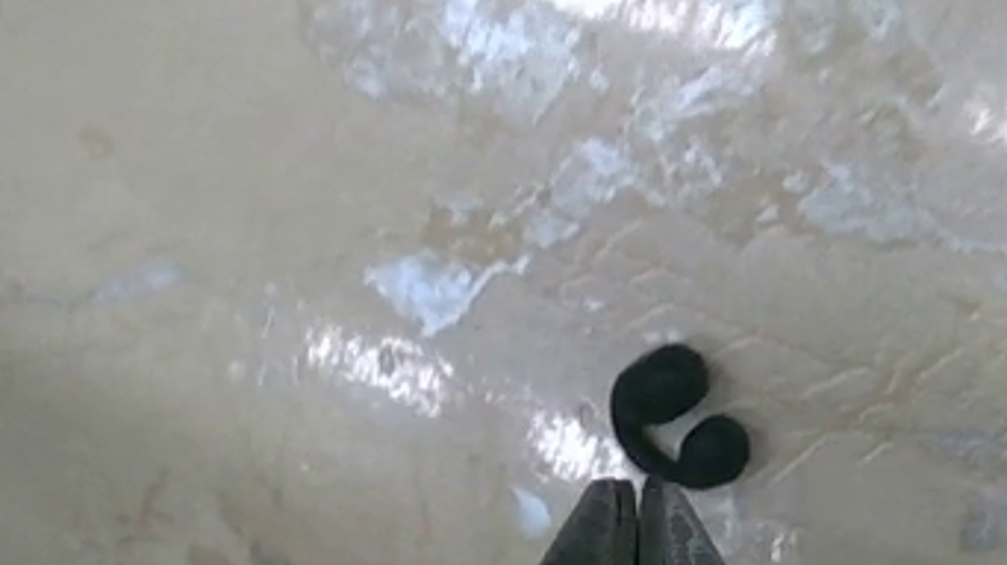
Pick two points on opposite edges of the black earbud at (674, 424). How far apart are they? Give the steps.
True size ≈ 2.7 cm
Endpoints: (636, 360), (712, 486)
Size in pixels = √((712 - 636)² + (486 - 360)²) = 147 px
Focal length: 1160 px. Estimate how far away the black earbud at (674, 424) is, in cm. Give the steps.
Distance from the camera = focal length · true size / size in pixels = 1160 · 2.7 / 147 = 21.3 cm
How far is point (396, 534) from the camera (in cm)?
23.1
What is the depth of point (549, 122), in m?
0.217
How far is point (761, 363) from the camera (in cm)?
20.7
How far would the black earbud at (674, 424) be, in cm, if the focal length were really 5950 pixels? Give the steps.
Distance from the camera = focal length · true size / size in pixels = 5950 · 2.7 / 147 = 109.3 cm
